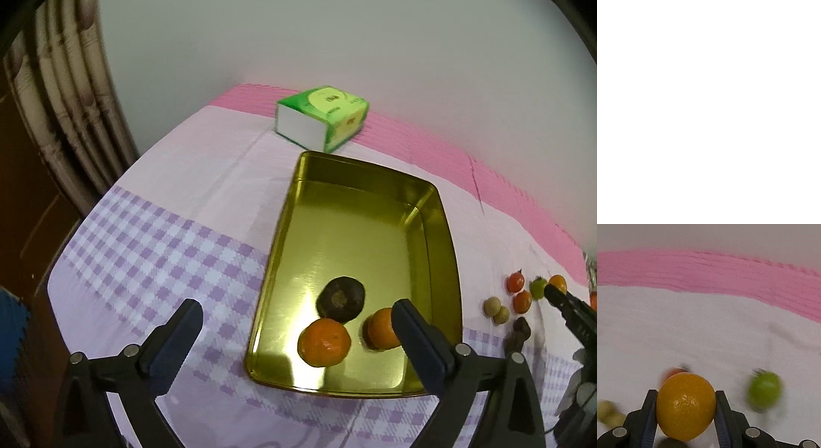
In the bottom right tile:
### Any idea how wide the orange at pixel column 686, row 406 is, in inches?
Roughly 1.4 in

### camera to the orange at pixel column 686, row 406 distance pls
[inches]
Roughly 4.0 in

